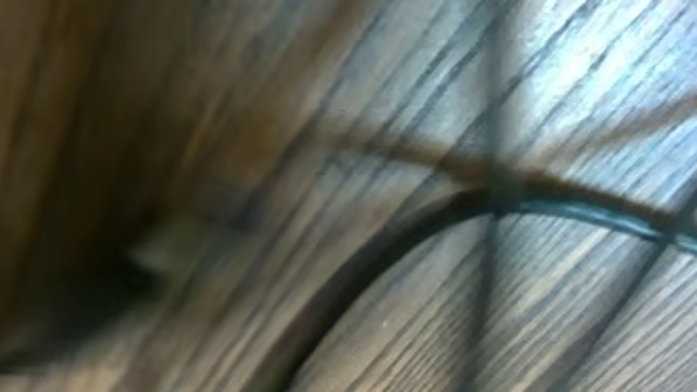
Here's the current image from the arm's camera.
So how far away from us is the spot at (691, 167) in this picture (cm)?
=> About 12.3 centimetres.
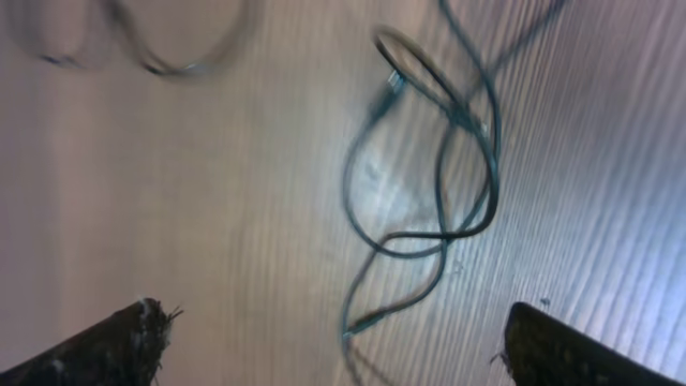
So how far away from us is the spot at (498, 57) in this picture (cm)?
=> About 23.9 centimetres.
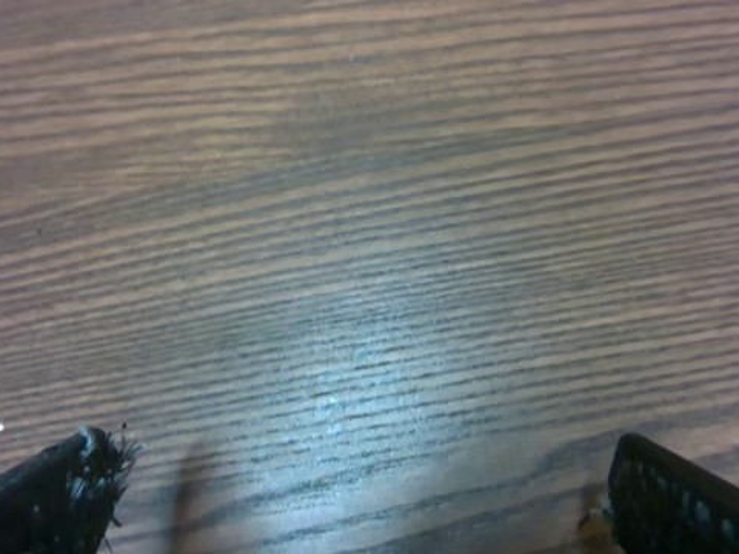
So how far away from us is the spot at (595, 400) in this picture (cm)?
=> About 12.4 centimetres.
